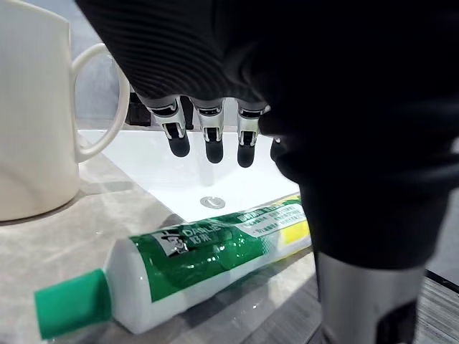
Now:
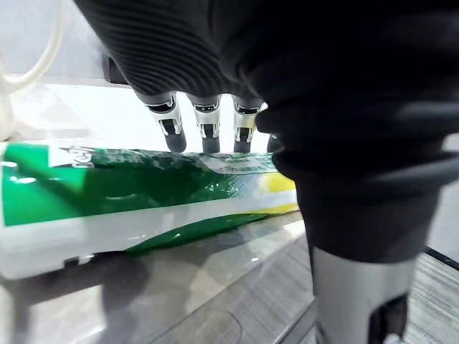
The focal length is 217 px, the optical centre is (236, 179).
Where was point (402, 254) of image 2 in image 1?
on the gripper
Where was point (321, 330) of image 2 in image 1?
on the gripper
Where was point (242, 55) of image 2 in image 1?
on the gripper
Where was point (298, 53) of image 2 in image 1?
on the gripper
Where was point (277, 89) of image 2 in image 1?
on the gripper
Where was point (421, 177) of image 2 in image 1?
on the gripper
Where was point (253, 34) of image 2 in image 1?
on the gripper
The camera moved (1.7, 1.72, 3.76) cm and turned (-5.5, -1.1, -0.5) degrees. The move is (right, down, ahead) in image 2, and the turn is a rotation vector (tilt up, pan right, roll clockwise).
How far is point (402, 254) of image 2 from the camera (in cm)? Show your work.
Match in image 1: it moves with the camera, so can't triangulate
Estimated depth ≈ 5.0 cm
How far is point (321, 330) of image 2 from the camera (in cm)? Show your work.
Match in image 1: it moves with the camera, so can't triangulate
Estimated depth ≈ 6.2 cm
